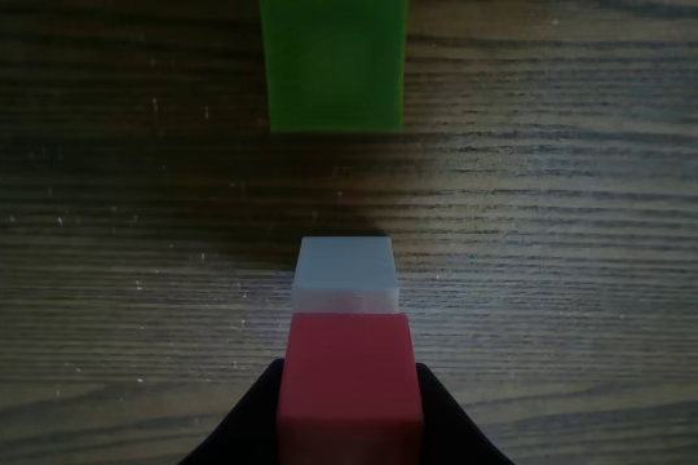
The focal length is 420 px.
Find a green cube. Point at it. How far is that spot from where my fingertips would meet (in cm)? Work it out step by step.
Where the fingertips would meet: pixel (344, 388), depth ≈ 9.6 cm
Green cube: pixel (332, 58), depth ≈ 7.5 cm
Ahead = object depth - fingertip depth = 7.5 - 9.6 = -2.1 cm
Right of the fingertips ≈ -0.2 cm
Down from the fingertips ≈ -6.7 cm
Distance = √(ahead² + right² + down²) = √((-2.1)² + (-0.2)² + (-6.7)²) = 7.0 cm
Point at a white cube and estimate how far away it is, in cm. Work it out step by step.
Position in the image: (345, 274)
Edges: (295, 275), (396, 275)
Size in pixels = 396 - 295 = 101 px
Actual size ≈ 2.4 cm
Depth = focal length · actual size / size in pixels = 420 · 2.4 / 101 = 10.0 cm
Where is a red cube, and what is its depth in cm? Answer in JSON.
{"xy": [349, 375], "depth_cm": 7.8}
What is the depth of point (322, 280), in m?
0.10
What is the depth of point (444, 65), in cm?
10.1
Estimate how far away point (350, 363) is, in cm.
8.1
